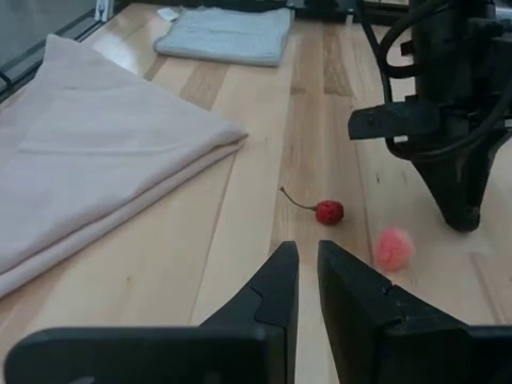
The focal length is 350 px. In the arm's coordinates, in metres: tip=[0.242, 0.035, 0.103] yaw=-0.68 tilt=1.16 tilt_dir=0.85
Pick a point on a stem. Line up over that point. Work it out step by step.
Stem: at (312, 208)
Spot straight below the gripper: (274, 380)
Offset right in the picture ≈ 0.031 m
Offset up in the picture ≈ 0.135 m
Picture right, in the arm's axes = (cos(yaw), sin(yaw)) = (cos(-0.68), sin(-0.68)) = (0.778, -0.629)
Picture up, in the arm's axes = (-sin(yaw), cos(yaw)) = (0.629, 0.778)
Move = offset right * picture right + offset up * picture up = 0.031 * (0.778, -0.629) + 0.135 * (0.629, 0.778) = (0.109, 0.086) m
Goal = tip + move = (0.242, 0.035) + (0.109, 0.086) = (0.351, 0.121) m
Length of the move = sqrt(0.109^2 + 0.086^2) = 0.139 m
Already lined up (within 0.02 m)? 0.139 >= 0.02, so no
